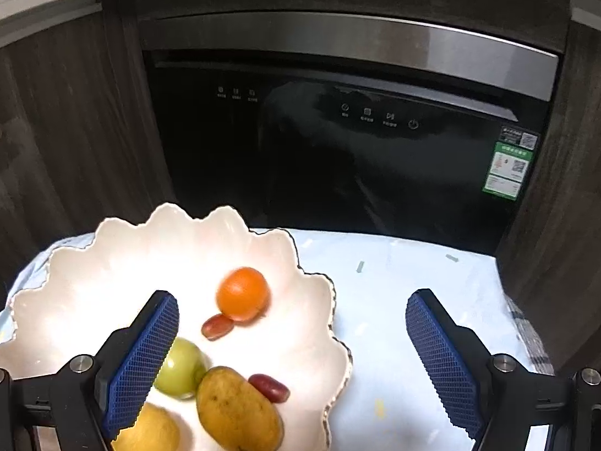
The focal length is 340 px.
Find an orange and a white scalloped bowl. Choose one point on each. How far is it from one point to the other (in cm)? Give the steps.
Orange: at (242, 294), depth ≈ 25.8 cm
White scalloped bowl: at (95, 289), depth ≈ 27.6 cm
Difference across the image ≈ 14.8 cm
Depth difference = 27.6 − 25.8 = 1.8 cm
Straight-line distance = √(difference across the image² + depth difference²) = √(14.8² + 1.8²) = 14.9 cm
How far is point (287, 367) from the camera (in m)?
0.237
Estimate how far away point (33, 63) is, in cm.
36.1
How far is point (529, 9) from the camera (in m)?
0.220
